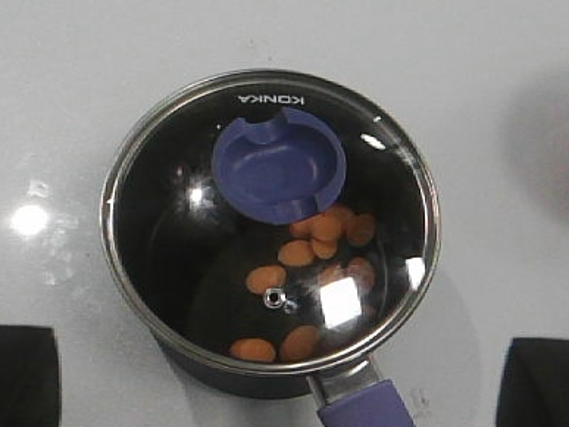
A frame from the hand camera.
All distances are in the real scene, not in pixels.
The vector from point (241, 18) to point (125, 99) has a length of 10.6 cm.
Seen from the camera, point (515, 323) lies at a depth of 43.9 cm.
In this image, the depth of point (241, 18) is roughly 52.7 cm.
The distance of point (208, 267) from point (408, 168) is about 11.7 cm.
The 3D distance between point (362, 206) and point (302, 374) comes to 10.7 cm.
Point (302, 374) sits 33.4 cm from the camera.
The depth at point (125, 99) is 49.4 cm.
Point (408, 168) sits 38.0 cm from the camera.
